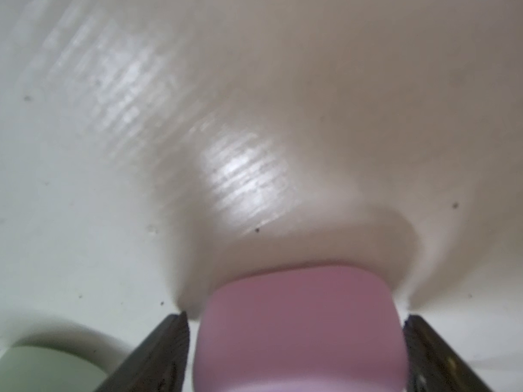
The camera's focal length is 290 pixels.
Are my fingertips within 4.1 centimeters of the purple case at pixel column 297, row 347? Yes
